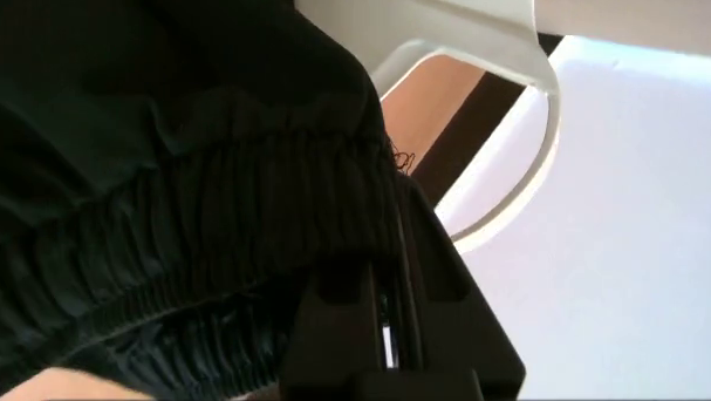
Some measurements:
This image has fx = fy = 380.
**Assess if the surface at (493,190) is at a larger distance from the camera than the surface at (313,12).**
Yes.

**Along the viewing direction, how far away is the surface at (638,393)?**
Approx. 0.438 meters.

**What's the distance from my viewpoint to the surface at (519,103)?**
Approx. 0.686 meters.

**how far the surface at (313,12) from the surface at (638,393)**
Approx. 0.531 meters.

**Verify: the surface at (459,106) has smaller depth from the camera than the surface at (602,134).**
No.

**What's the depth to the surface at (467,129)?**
Approx. 0.722 meters.

